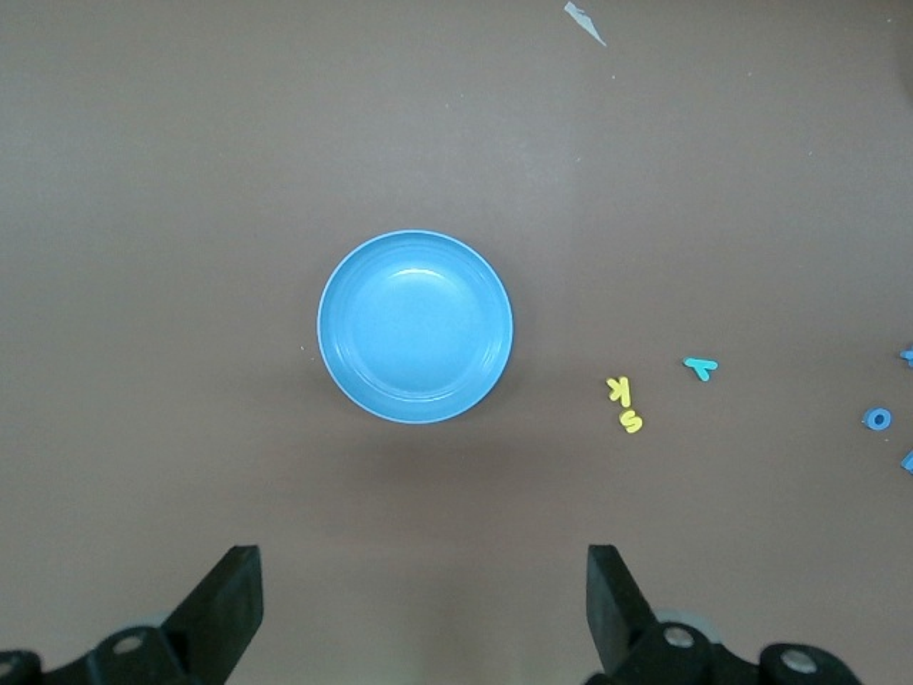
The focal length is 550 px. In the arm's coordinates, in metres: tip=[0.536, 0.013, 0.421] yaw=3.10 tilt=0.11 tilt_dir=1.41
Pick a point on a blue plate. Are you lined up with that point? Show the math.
Blue plate: at (414, 327)
Spot straight below the gripper: (456, 327)
Error right in the picture ≈ -0.044 m
Error up in the picture ≈ 0.001 m
Picture right, in the arm's axes = (cos(yaw), sin(yaw)) = (cos(3.10), sin(3.10)) = (-0.999, 0.042)
Picture up, in the arm's axes = (-sin(yaw), cos(yaw)) = (-0.042, -0.999)
Move = error right · picture right + error up · picture up = -0.044 · (-0.999, 0.042) + 0.001 · (-0.042, -0.999) = (0.044, -0.003) m
Target = tip + move = (0.536, 0.013) + (0.044, -0.003) = (0.580, 0.010) m
Distance to move = √(0.044² + (-0.003)²) = 0.044 m
Lined up (within 0.02 m)? 0.044 ≥ 0.02, so no
